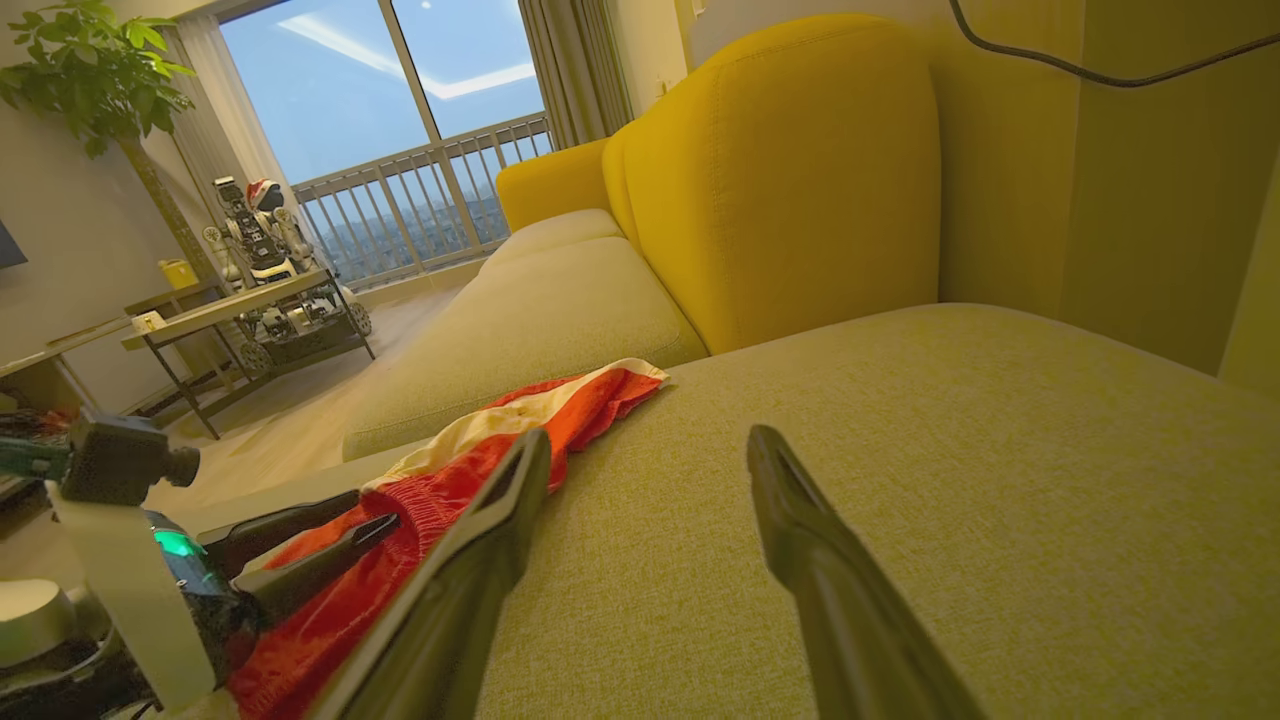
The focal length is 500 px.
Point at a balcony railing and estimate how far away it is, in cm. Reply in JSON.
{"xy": [402, 211], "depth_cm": 313.9}
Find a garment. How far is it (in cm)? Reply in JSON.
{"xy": [424, 491], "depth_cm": 30.3}
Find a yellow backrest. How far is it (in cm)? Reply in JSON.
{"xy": [780, 158], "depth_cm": 52.1}
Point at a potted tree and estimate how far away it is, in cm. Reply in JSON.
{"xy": [104, 83], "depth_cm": 185.8}
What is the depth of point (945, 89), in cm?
50.7
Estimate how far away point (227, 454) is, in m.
1.598
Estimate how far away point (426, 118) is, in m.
2.921
